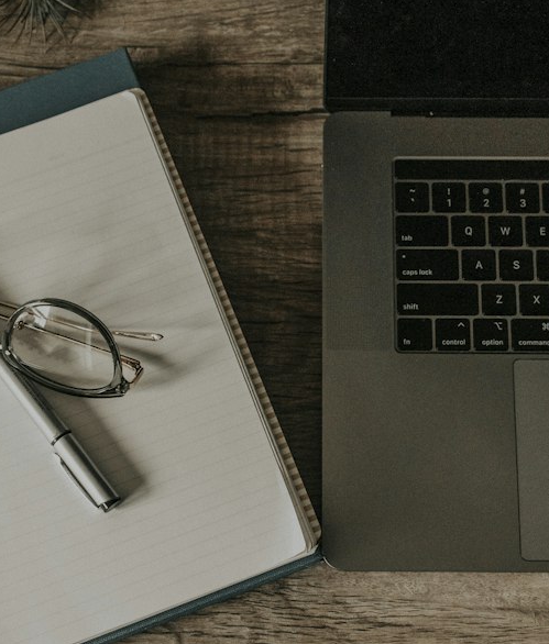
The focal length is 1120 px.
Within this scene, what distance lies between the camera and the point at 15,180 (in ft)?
2.40

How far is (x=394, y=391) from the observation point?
2.38 feet

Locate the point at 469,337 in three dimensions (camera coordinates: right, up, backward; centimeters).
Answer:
(13, -1, -73)

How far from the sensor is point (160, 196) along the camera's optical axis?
2.39 feet

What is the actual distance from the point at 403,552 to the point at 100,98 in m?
0.35

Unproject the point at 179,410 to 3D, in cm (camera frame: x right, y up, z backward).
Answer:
(-6, -5, -71)

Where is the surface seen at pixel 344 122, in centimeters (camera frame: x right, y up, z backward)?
(5, 14, -75)

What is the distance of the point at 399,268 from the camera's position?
2.42 feet

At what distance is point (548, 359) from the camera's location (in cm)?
73

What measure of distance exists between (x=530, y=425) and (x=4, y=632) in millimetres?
347

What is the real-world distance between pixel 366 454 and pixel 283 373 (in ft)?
0.26

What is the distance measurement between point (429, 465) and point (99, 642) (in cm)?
23

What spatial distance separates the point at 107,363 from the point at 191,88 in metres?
0.21

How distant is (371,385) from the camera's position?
728 millimetres

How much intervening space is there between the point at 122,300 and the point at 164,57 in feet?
0.63

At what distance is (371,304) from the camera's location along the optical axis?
0.74 metres

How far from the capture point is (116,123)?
734mm

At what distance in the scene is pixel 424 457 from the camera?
72 centimetres
